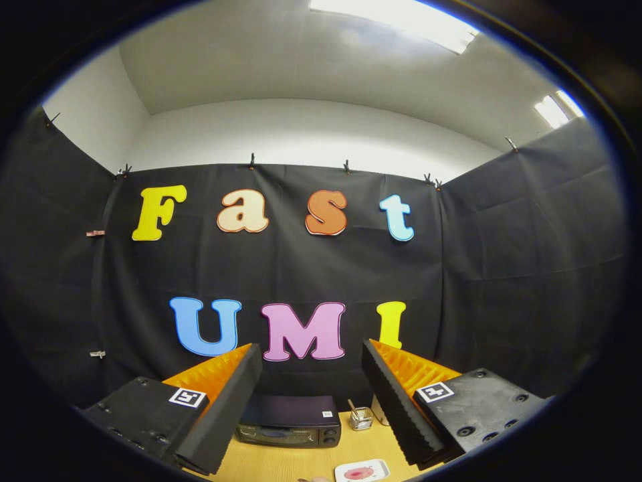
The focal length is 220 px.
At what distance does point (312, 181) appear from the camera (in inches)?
38.52

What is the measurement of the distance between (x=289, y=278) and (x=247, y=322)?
0.880ft

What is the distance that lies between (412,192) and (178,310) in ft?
4.33

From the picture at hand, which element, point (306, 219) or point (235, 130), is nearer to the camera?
point (306, 219)

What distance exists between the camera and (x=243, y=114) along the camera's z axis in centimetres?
130.0

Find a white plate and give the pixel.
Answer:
[362, 471]

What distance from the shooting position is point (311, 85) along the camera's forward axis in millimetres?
1354

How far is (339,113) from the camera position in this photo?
4.695 ft

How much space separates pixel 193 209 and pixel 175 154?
725 mm

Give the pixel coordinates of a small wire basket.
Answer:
[360,418]

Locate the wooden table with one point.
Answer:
(278, 462)

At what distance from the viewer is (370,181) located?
1045 mm

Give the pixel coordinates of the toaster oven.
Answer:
(288, 422)

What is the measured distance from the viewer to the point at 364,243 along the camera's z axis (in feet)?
3.07

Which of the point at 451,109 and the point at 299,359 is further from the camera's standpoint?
the point at 451,109

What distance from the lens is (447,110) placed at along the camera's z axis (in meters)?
1.44

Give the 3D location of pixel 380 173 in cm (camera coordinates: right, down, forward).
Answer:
(32.5, -41.4, 107.8)

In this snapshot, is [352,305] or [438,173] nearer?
[352,305]

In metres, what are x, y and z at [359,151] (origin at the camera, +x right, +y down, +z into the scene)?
(0.248, -0.647, 1.240)

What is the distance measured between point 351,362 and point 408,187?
1041mm

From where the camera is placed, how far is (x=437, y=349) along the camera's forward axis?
33.96 inches
